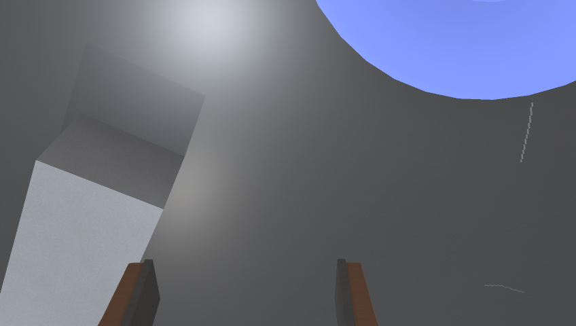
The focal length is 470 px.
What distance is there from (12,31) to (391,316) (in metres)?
0.211

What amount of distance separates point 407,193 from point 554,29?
0.083 metres

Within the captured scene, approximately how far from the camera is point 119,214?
165 mm

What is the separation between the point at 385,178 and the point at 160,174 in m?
0.093

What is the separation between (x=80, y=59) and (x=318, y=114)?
9.2cm

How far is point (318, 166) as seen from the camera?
0.199 metres

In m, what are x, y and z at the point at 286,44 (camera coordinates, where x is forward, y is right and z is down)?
(0.174, 0.000, -0.044)

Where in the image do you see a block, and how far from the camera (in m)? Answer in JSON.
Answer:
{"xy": [84, 223], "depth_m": 0.167}

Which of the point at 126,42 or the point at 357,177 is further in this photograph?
the point at 357,177

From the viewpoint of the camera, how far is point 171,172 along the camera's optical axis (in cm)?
18.3

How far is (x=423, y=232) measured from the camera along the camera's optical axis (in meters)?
0.216

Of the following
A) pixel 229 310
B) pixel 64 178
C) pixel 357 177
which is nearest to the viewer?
pixel 64 178

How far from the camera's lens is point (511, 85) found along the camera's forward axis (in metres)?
0.165

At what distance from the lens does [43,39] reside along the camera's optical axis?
0.568ft

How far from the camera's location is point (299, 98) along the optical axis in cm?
18.4

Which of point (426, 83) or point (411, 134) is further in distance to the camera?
point (411, 134)

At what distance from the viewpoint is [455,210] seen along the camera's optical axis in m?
0.210

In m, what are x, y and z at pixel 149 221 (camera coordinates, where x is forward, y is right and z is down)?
(0.167, -0.049, 0.020)
